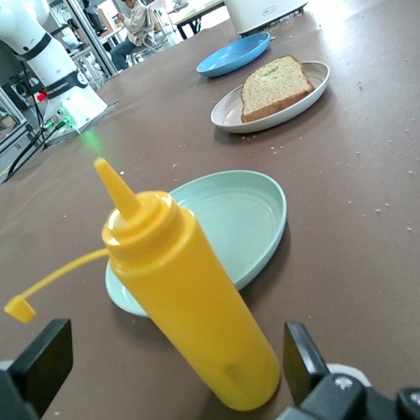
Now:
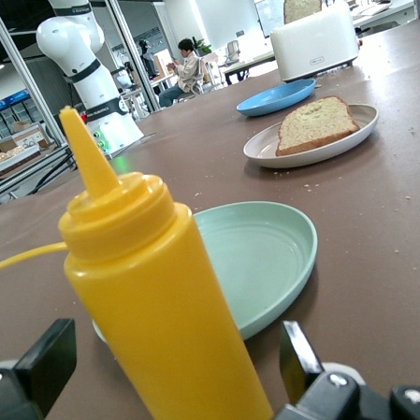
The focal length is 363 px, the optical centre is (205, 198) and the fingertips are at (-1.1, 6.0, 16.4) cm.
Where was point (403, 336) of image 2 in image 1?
[356, 270]
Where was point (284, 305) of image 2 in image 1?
[266, 259]
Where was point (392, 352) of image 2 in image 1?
[348, 283]
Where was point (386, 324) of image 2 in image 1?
[344, 262]
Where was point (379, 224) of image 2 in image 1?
[335, 179]
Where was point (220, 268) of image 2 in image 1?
[208, 234]
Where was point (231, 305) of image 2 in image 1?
[224, 265]
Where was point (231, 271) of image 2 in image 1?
[218, 235]
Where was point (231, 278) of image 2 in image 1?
[219, 240]
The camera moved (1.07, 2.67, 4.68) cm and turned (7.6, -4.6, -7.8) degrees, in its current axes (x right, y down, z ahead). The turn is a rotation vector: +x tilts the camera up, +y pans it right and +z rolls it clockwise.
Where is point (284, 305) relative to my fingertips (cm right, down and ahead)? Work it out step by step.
In image 1: (266, 259)
Lens distortion: small
With the camera's turn undone = (266, 259) rotated by (-7.6, 4.6, 7.8) degrees = (286, 322)
Shift in y = 322 - 305 = 17 px
Pixels from centre = 322 - 198 = 124 px
Depth = (focal length * move down - pixels from centre * move ahead) / shift = (363 * 2.67 - 124 * 4.68) / 17 = (969.21 - 580.32) / 17 = 388.89 / 17 = 22.9 cm
Right of the camera = (x - centre x) * depth / focal length = (284 - 205) * 22.9 / 363 = 5.0 cm
Down from the camera = (y - centre y) * depth / focal length = (305 - 198) * 22.9 / 363 = 6.8 cm
From the fingertips = (right, down, depth) - fingertips = (5.0, 6.8, 22.9) - (-1.1, 6.0, 16.4) = (6.1, 0.8, 6.5) cm
Between the fingers? no
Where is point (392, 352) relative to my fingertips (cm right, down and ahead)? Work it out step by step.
In image 1: (348, 283)
Lens distortion: small
With the camera's turn undone = (348, 283) rotated by (-7.6, 4.6, 7.8) degrees = (373, 362)
Shift in x = 373 - 392 = -19 px
Pixels from centre = 373 - 205 = 168 px
Depth = (focal length * move right - pixels from centre * move ahead) / shift = (363 * 1.07 - 168 * 4.68) / (-19) = (388.41 - 786.24) / (-19) = -397.83 / (-19) = 20.9 cm
Right of the camera ≈ 10.9 cm
Down from the camera ≈ 9.0 cm
From the fingertips = (right, down, depth) - fingertips = (10.9, 9.0, 20.9) - (-1.1, 6.0, 16.4) = (12.0, 3.0, 4.5) cm
Between the fingers? no
